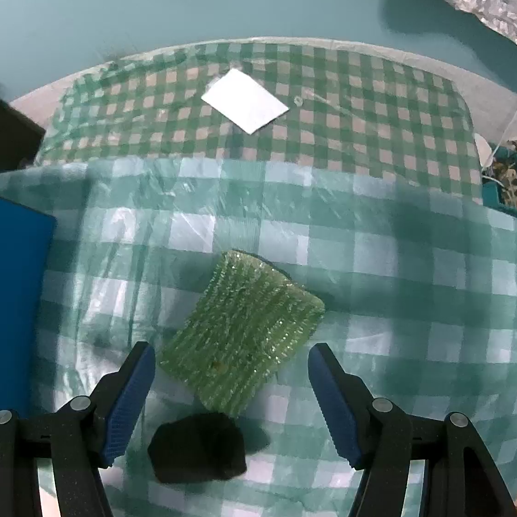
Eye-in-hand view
(1) What distance is there between the white paper slip at pixel column 236, row 95 and the green checked cloth at pixel column 451, row 300?
Solution: 60 centimetres
(2) When you look at this picture and think about how far things are from the camera, which would you say is nearer, the green checked cloth at pixel column 451, row 300 or the white paper slip?
Solution: the green checked cloth
(3) Can you tell whether the green glittery scrubber cloth at pixel column 252, row 317 is broader than 3 centimetres? Yes or no?
Solution: yes
